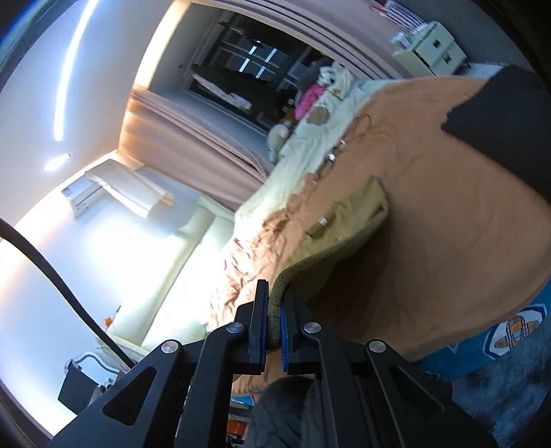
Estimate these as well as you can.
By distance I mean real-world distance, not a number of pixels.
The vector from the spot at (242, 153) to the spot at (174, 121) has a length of 70.7 centimeters.
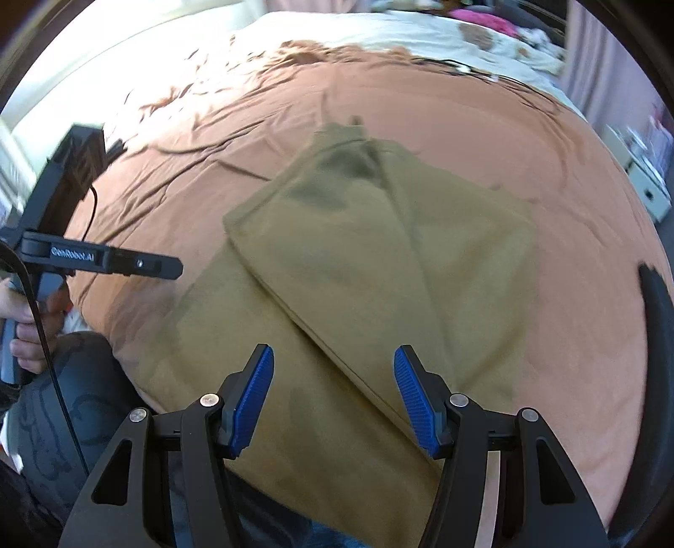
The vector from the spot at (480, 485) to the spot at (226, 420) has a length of 7.0 centimeters.
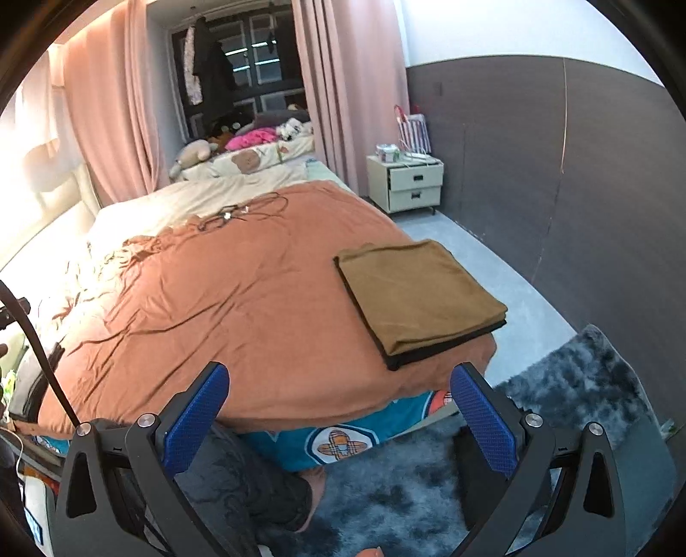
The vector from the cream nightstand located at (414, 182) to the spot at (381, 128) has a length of 50.8 centimeters.
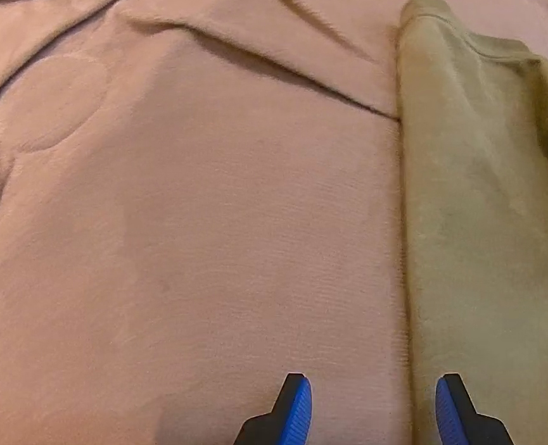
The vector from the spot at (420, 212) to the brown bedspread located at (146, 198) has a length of 11.2 centimeters.
